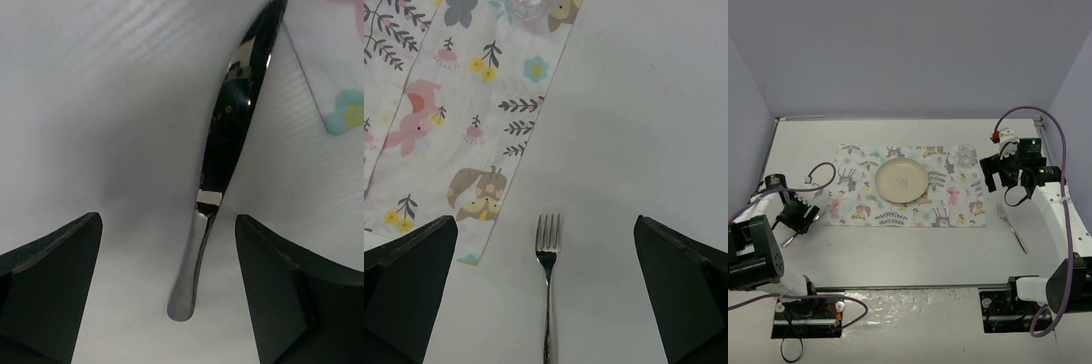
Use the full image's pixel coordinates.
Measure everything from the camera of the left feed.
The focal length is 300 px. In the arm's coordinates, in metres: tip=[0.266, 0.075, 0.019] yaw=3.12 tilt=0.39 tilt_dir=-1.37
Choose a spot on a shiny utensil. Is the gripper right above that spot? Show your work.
Shiny utensil: at (220, 151)
Spot straight below the gripper: (169, 214)
Gap right in the picture ≈ 0.023 m
Gap up in the picture ≈ 0.039 m
Picture right, in the arm's axes = (cos(yaw), sin(yaw)) = (cos(3.12), sin(3.12)) = (-1.000, 0.022)
Picture up, in the arm's axes = (-sin(yaw), cos(yaw)) = (-0.022, -1.000)
Move = gap right * picture right + gap up * picture up = 0.023 * (-1.000, 0.022) + 0.039 * (-0.022, -1.000) = (-0.024, -0.038) m
Target = tip + move = (0.266, 0.075) + (-0.024, -0.038) = (0.242, 0.037) m
Length of the move = sqrt((-0.024)^2 + (-0.038)^2) = 0.045 m
Lined up (within 0.02 m)? 0.045 >= 0.02, so no
